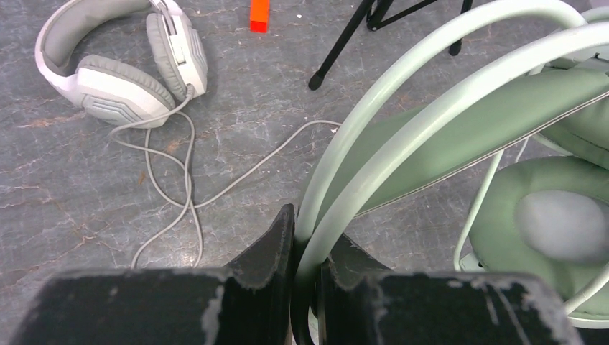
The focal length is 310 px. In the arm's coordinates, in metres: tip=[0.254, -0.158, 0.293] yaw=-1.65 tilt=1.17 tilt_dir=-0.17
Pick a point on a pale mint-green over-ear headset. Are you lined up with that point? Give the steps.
Pale mint-green over-ear headset: pixel (525, 97)
Going straight down, the gripper lands at: (305, 212)
Gap right in the image ≈ 0.065 m
Gap up in the image ≈ 0.031 m
Image right, in the arm's axes = (cos(yaw), sin(yaw)) = (cos(-1.65), sin(-1.65)) = (-0.079, -0.997)
Image up, in the arm's axes = (-sin(yaw), cos(yaw)) = (0.997, -0.079)
Move = gap right × image right + gap up × image up = 0.065 × (-0.079, -0.997) + 0.031 × (0.997, -0.079) = (0.026, -0.067) m
New position = tip + move = (0.254, -0.158) + (0.026, -0.067) = (0.280, -0.225) m
Distance to move = √(0.026² + (-0.067)²) = 0.072 m
Lined up (within 0.02 m)? 0.072 ≥ 0.02, so no
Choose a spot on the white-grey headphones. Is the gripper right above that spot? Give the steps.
White-grey headphones: pixel (117, 93)
Going straight down, the gripper lands at: (305, 212)
Gap right in the image ≈ -0.169 m
Gap up in the image ≈ 0.151 m
Image right, in the arm's axes = (cos(yaw), sin(yaw)) = (cos(-1.65), sin(-1.65)) = (-0.079, -0.997)
Image up, in the arm's axes = (-sin(yaw), cos(yaw)) = (0.997, -0.079)
Move = gap right × image right + gap up × image up = -0.169 × (-0.079, -0.997) + 0.151 × (0.997, -0.079) = (0.164, 0.157) m
New position = tip + move = (0.254, -0.158) + (0.164, 0.157) = (0.418, -0.001) m
Distance to move = √(0.164² + 0.157²) = 0.227 m
Lined up (within 0.02 m)? 0.227 ≥ 0.02, so no
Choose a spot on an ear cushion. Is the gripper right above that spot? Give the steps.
Ear cushion: pixel (95, 62)
Going straight down, the gripper lands at: (305, 212)
Gap right in the image ≈ -0.195 m
Gap up in the image ≈ 0.184 m
Image right, in the arm's axes = (cos(yaw), sin(yaw)) = (cos(-1.65), sin(-1.65)) = (-0.079, -0.997)
Image up, in the arm's axes = (-sin(yaw), cos(yaw)) = (0.997, -0.079)
Move = gap right × image right + gap up × image up = -0.195 × (-0.079, -0.997) + 0.184 × (0.997, -0.079) = (0.199, 0.180) m
New position = tip + move = (0.254, -0.158) + (0.199, 0.180) = (0.453, 0.022) m
Distance to move = √(0.199² + 0.180²) = 0.268 m
Lined up (within 0.02 m)? 0.268 ≥ 0.02, so no
